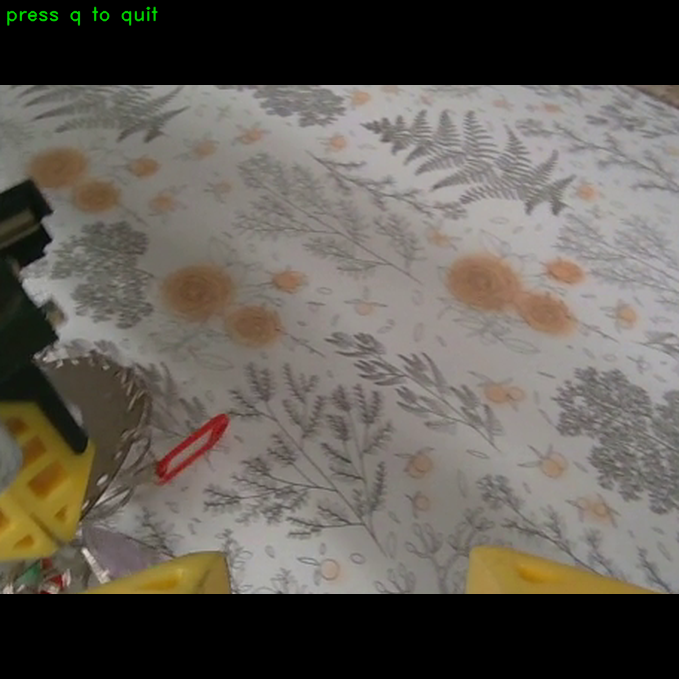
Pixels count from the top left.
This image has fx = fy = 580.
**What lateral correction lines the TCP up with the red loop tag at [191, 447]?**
left 7.5 cm

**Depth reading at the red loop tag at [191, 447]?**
roughly 28.8 cm

